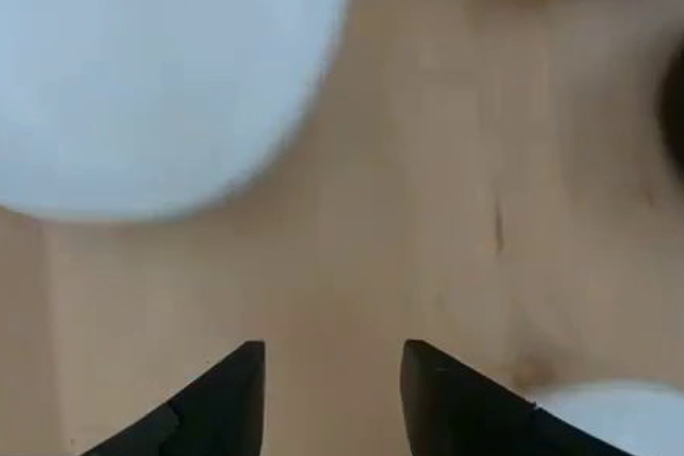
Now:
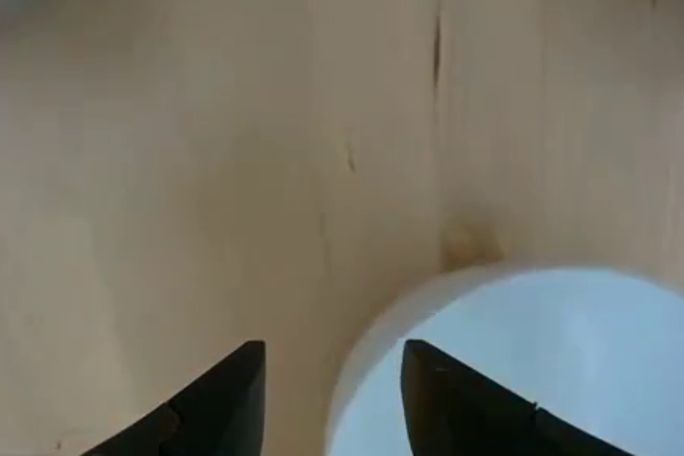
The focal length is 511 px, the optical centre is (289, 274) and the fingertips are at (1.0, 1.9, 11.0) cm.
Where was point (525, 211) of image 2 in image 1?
[578, 350]
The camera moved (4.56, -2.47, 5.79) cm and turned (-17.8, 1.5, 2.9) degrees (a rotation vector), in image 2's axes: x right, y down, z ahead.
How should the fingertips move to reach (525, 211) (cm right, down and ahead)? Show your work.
Same point in image 1: (578, 350)
Lens distortion: small
With the camera's turn undone = (578, 350) rotated by (17.8, -1.5, -2.9) degrees = (562, 176)
Parallax in x = 562 − 525 = 37 px
Pixels from centre = 562 − 289 = 273 px
Depth = (focal length × move right − pixels from centre × move ahead) ÷ parallax = (511 × 4.56 − 273 × 5.79) ÷ 37 = (2330.16 − 1580.67) ÷ 37 = 749.49 ÷ 37 = 20.3 cm
Right of the camera = (x − centre x) × depth ÷ focal length = (525 − 289) × 20.3 ÷ 511 = 9.4 cm
Down from the camera = (y − centre y) × depth ÷ focal length = (211 − 274) × 20.3 ÷ 511 = -2.5 cm
From the fingertips = (right, down, depth) − fingertips = (9.4, -2.5, 20.3) − (1.0, 1.9, 11.0) = (8.4, -4.4, 9.3) cm
Between the fingers? no
